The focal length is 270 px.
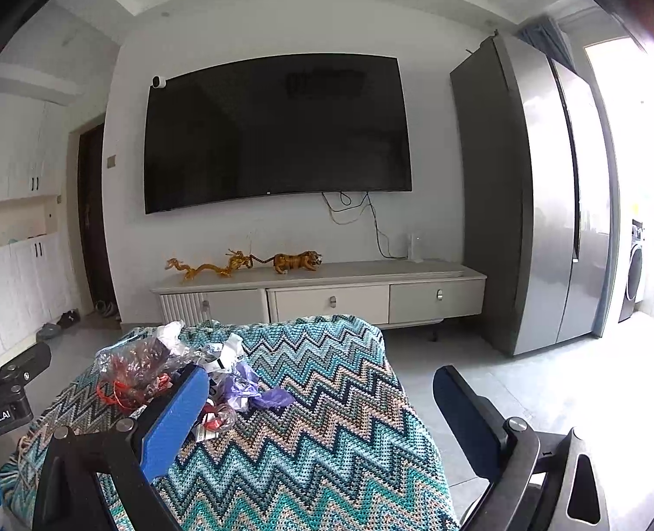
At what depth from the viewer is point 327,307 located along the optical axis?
1269mm

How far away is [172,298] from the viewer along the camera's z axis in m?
1.187

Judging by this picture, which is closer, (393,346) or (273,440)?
(273,440)

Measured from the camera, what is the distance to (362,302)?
127.8cm

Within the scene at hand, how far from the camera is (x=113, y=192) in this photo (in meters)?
1.323

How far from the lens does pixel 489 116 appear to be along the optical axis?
1083 mm

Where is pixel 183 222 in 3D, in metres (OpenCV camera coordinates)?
(-0.836, -0.271, 1.392)

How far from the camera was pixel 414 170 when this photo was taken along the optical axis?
4.763ft

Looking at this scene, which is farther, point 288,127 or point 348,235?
point 348,235

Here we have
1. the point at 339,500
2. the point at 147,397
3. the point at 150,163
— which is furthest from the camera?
the point at 150,163

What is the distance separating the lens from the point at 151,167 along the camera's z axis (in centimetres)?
125.2

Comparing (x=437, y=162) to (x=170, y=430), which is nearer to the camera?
(x=170, y=430)

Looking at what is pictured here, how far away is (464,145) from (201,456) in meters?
1.836

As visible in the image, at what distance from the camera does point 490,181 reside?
120.6cm

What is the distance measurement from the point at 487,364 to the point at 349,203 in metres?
1.124

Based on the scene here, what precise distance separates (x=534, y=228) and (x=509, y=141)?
44.4 cm

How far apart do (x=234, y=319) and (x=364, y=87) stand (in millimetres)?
1446

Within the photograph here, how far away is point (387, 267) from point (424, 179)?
591mm

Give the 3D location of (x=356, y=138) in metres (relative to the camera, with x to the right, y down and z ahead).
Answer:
(0.163, -0.695, 1.332)

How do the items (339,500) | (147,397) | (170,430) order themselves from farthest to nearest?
(147,397) → (339,500) → (170,430)

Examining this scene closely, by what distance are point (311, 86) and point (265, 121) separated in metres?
0.329

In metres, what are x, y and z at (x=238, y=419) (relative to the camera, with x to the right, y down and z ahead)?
(-0.113, 0.194, 0.287)

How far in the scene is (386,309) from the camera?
4.250ft
